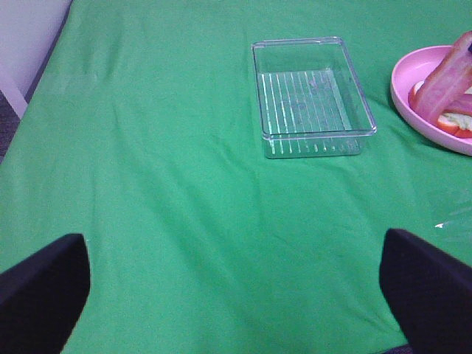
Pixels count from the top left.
> how much up/down does the arm need to go, in the tool frame, to face the bacon at (450, 80) straight on
Measure in millimetres. Just the number. Use signs: + is down.
-3
> How far left or right should I steer the arm to line up with the bacon at (450, 80)? Measure in millimetres. Just the number. Count right as positive.
+273
> Still short of the bacon at (450, 80) after the jaws advance 900 millimetres straight ahead? (yes/no)
no
